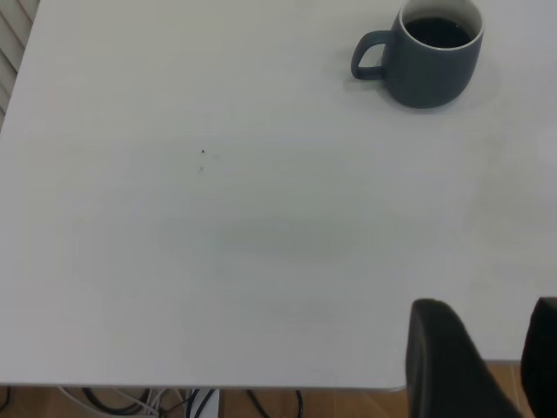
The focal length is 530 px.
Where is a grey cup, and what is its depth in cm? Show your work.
Location: (434, 54)
Edges: (353, 54), (479, 54)
Apparent span = 479 - 353 = 126 px
True span ~ 12.1 cm
Distance = focal length * true span / apparent span = 530 * 12.1 / 126 = 50.9 cm
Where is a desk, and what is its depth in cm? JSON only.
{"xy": [218, 262], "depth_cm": 50.4}
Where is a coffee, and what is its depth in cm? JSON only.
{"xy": [437, 32], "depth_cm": 56.6}
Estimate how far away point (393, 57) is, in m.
0.539
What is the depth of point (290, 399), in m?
1.271
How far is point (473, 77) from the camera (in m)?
0.585
